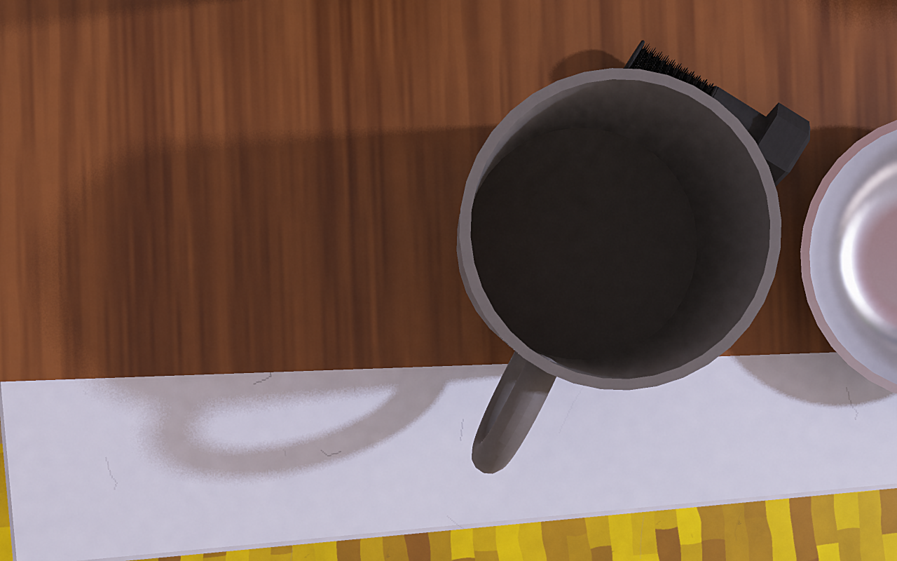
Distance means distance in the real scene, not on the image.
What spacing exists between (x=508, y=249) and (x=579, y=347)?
0.042 m

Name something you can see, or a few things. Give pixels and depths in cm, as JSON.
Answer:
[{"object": "mug", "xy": [612, 240], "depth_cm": 43.2}]

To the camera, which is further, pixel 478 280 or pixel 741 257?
pixel 741 257

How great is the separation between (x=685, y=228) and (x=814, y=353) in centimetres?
6.3

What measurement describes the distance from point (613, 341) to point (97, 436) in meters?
0.183

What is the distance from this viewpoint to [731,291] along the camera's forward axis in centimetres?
36.3

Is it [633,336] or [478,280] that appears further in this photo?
[633,336]

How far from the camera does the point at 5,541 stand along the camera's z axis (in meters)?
1.208

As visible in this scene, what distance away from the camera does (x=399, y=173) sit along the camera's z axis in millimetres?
436

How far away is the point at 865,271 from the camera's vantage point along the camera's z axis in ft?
1.418

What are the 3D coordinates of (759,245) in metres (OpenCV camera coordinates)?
(0.086, -0.010, 0.344)

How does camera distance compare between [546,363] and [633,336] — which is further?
[633,336]

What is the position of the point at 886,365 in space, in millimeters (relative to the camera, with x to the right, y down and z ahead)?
(148, 29, 421)

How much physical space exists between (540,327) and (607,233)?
0.040 metres

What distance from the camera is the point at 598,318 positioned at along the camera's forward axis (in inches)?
17.00

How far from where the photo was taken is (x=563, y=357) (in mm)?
432

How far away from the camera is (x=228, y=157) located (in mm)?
436

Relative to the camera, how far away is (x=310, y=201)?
1.431 ft
